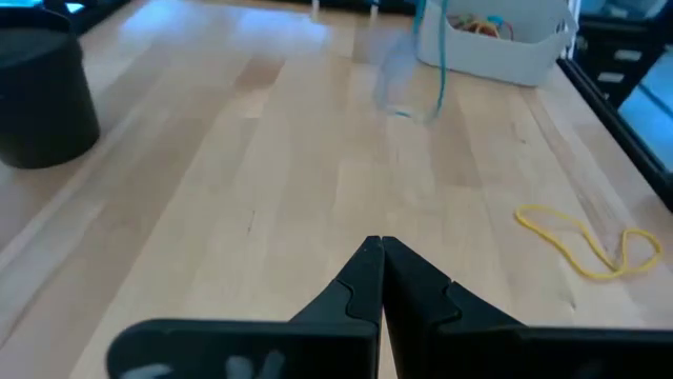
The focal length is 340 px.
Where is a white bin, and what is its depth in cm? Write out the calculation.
Location: (515, 61)
Edges: (419, 43), (570, 43)
Size in pixels = 570 - 419 = 151 px
Actual size ≈ 18.9 cm
Distance from the camera = focal length * actual size / size in pixels = 340 * 18.9 / 151 = 42.6 cm
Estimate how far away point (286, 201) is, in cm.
29.9
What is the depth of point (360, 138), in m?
0.367
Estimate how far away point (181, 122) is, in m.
0.360
